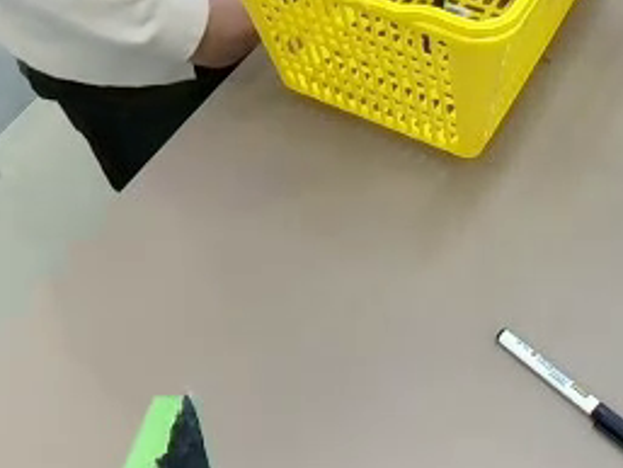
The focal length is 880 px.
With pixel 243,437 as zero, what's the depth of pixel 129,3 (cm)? ~9.7 centimeters
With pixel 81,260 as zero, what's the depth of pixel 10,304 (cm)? ~107.2 centimeters
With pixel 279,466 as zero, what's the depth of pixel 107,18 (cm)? ~11.4 centimeters
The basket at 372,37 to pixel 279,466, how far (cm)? ~30.5 centimeters
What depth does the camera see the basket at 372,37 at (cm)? ~60.4 centimeters
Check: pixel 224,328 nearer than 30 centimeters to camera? No
